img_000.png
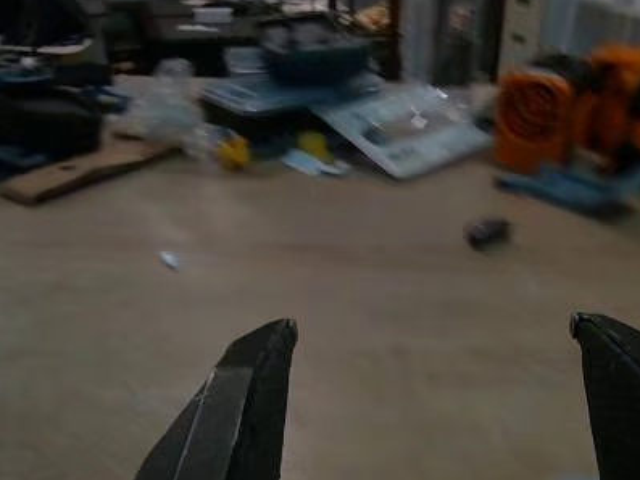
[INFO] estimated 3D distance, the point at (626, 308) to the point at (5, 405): 31 cm
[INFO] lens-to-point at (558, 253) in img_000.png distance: 41 cm
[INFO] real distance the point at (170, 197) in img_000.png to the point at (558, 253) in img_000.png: 27 cm
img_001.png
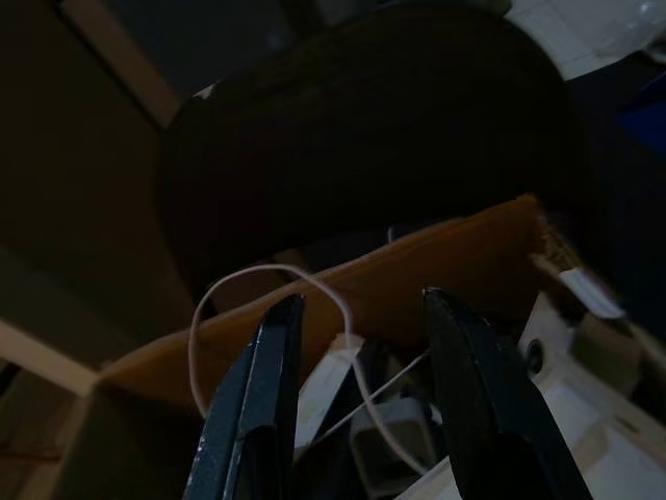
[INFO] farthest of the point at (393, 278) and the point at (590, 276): The point at (393, 278)
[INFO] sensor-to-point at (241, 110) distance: 37 cm
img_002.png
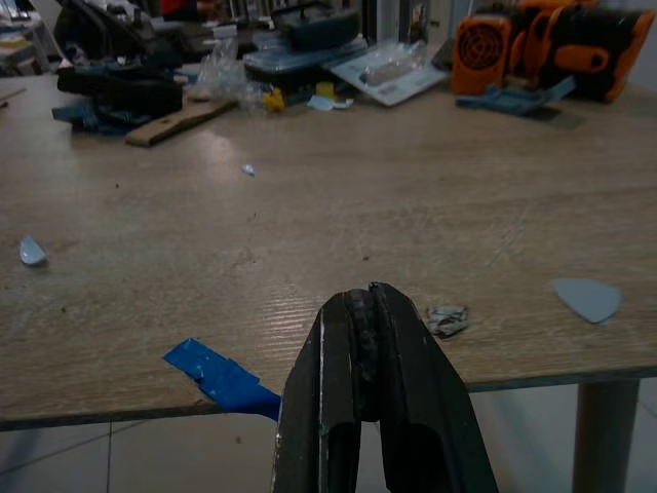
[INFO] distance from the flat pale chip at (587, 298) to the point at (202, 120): 46 cm
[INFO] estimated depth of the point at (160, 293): 26 cm
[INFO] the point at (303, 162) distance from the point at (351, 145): 6 cm
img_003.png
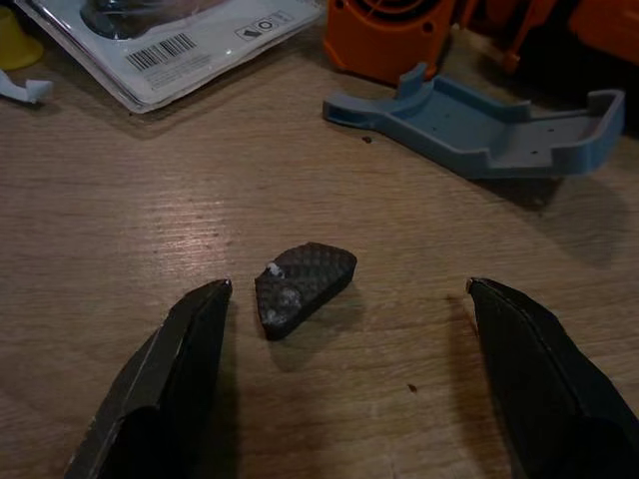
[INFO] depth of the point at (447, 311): 11 cm
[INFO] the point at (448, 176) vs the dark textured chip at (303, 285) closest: The dark textured chip at (303, 285)
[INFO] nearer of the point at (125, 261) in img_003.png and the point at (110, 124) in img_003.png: The point at (125, 261) in img_003.png
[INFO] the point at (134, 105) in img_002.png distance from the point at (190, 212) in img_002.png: 26 cm
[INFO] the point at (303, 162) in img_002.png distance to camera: 41 cm
